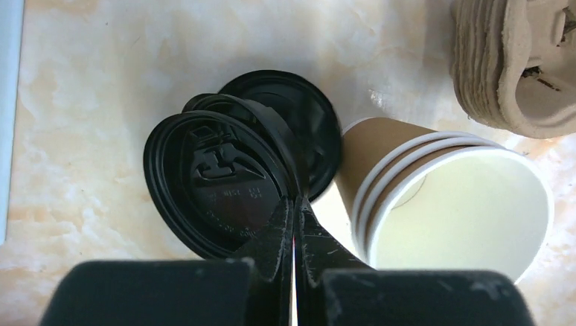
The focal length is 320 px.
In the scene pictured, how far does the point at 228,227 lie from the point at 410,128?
114 millimetres

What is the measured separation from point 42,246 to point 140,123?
124mm

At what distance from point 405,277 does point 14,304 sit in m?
0.33

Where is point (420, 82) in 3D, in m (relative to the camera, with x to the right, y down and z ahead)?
(0.099, -0.059, 0.236)

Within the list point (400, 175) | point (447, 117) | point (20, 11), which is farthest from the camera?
point (447, 117)

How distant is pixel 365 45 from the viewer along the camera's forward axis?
221 mm

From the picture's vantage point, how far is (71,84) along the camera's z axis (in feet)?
0.67

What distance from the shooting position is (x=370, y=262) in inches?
5.50

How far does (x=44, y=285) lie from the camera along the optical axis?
0.827 feet

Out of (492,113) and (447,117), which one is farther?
(447,117)

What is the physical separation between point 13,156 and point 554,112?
0.34 m

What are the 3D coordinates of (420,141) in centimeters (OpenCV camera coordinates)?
(6.2, -1.0, 14.9)

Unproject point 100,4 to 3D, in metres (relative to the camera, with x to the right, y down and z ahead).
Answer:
(-0.111, -0.094, 0.191)

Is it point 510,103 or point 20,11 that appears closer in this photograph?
point 510,103

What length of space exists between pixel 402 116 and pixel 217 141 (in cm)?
15.1

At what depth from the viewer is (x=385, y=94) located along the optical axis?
23.5cm

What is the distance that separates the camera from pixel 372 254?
0.455 feet

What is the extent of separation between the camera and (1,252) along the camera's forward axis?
238 mm

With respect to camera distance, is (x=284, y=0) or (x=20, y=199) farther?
(x=20, y=199)

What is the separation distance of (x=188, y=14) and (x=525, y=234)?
0.22 metres

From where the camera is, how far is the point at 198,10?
20.0cm

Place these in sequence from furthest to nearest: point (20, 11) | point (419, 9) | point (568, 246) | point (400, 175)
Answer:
point (568, 246) → point (419, 9) → point (20, 11) → point (400, 175)

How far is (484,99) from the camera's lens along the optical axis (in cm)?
17.5
